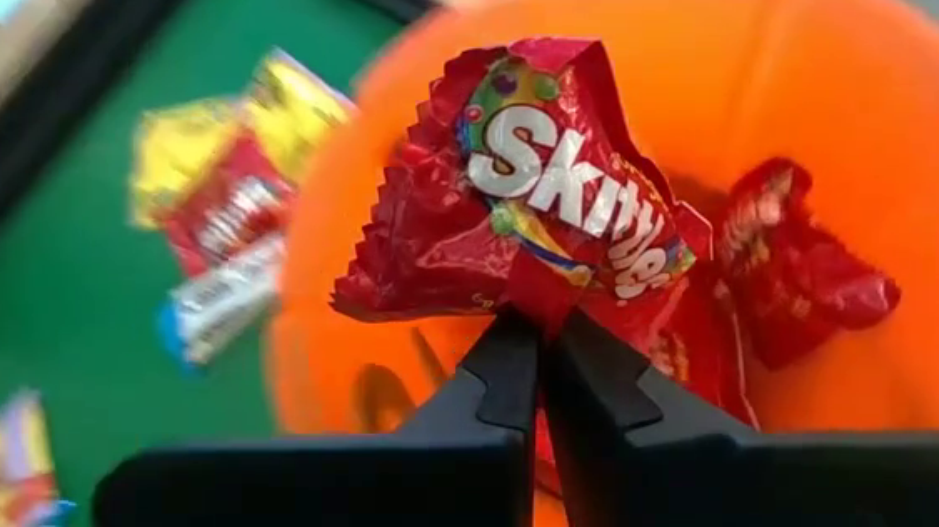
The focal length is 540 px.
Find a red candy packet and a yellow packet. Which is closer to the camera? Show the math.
Red candy packet: at (813, 292), depth ≈ 17.6 cm
Yellow packet: at (294, 109), depth ≈ 32.1 cm
Comparison: 17.6 < 32.1
Answer: red candy packet
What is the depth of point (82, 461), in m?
0.31
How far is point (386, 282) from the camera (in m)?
0.10
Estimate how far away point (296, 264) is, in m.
0.15
